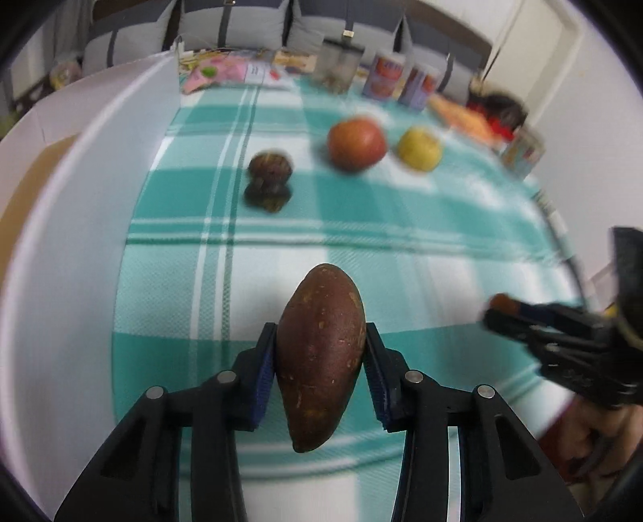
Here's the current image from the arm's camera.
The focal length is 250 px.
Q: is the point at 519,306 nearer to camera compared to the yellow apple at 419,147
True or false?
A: true
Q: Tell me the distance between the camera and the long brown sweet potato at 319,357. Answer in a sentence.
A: The picture puts the long brown sweet potato at 319,357 at a depth of 3.6 inches.
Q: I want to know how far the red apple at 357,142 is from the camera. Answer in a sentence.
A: The red apple at 357,142 is at a depth of 8.9 inches.
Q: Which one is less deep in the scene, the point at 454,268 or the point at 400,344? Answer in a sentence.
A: Of the two, the point at 454,268 and the point at 400,344, the one nearest the camera is the point at 400,344.
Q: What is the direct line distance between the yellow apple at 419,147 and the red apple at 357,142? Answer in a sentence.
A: Measured point to point, the yellow apple at 419,147 and the red apple at 357,142 are 4.4 inches apart.
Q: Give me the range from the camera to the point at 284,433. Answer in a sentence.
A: The picture puts the point at 284,433 at a depth of 5.1 inches.
